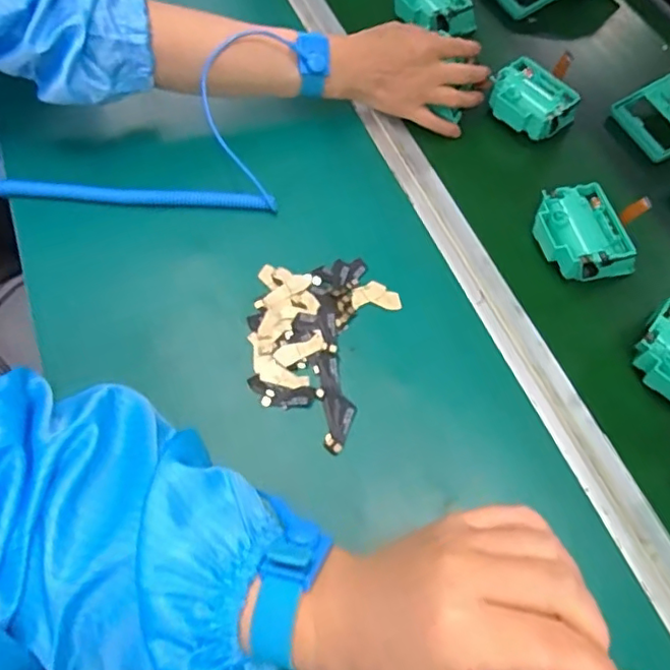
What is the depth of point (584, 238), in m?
0.47
